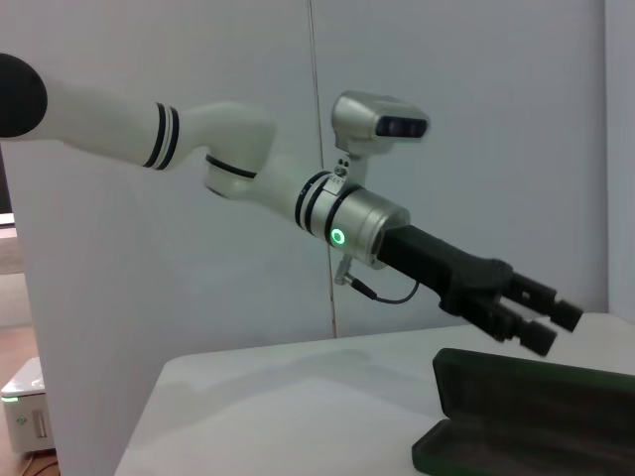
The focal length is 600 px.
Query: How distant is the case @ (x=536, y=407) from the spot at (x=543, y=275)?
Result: Just about 337 mm.
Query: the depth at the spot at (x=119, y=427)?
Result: I'd estimate 802 mm.
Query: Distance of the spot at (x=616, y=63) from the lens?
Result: Depth: 727 mm.
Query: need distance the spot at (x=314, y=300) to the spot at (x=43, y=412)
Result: My estimate is 1532 mm.
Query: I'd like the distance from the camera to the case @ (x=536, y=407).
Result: About 500 mm from the camera.
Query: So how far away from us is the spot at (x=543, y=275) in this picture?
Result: Depth: 804 mm.
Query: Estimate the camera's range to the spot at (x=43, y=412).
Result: The spot at (x=43, y=412) sits about 1943 mm away.
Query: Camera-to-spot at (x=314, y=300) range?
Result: I'd estimate 786 mm.
